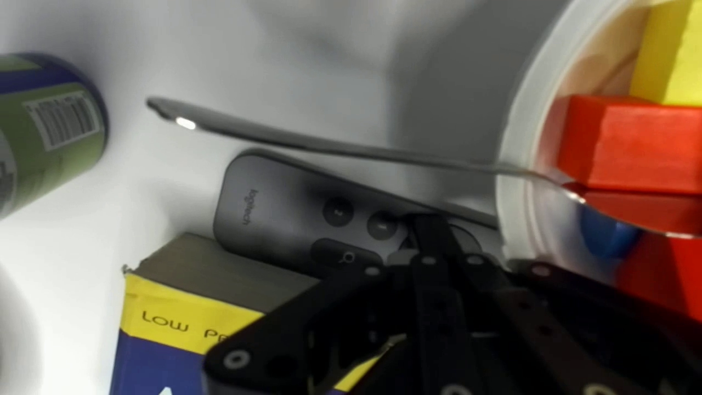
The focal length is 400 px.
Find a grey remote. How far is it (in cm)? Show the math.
Location: (305, 221)
Edges: (304, 273), (336, 177)
Size in the image = sqrt((336 - 304)**2 + (273 - 177)**2) = 101 px
Physical size ~ 4.7 cm
Depth = focal length * physical size / size in the image = 400 * 4.7 / 101 = 18.6 cm
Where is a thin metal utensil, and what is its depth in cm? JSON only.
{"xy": [666, 214], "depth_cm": 11.9}
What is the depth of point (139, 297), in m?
0.144
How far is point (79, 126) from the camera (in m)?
0.150
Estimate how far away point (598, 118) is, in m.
0.117
